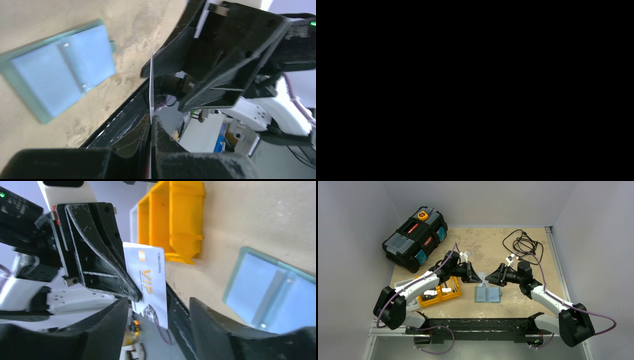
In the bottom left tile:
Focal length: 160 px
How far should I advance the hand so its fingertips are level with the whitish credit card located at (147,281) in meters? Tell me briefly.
0.020 m more.
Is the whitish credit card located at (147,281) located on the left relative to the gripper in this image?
Yes
